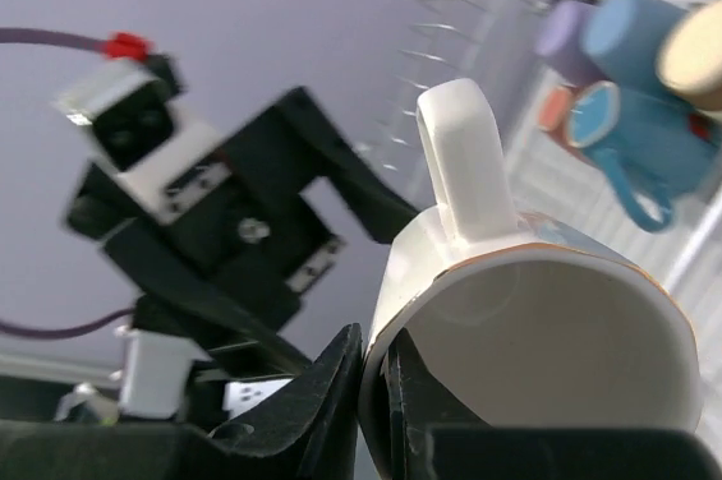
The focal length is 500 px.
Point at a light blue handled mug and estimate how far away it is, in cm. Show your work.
Pixel: (654, 150)
Edges: (577, 98), (694, 189)
Size in the image = sqrt((694 - 577)^2 + (189 - 98)^2) = 148 px
Real size ≈ 12.2 cm
Depth = focal length * real size / size in the image = 500 * 12.2 / 148 = 41.2 cm
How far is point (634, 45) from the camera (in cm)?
38.9
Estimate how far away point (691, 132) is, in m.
0.39
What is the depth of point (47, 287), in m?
0.72
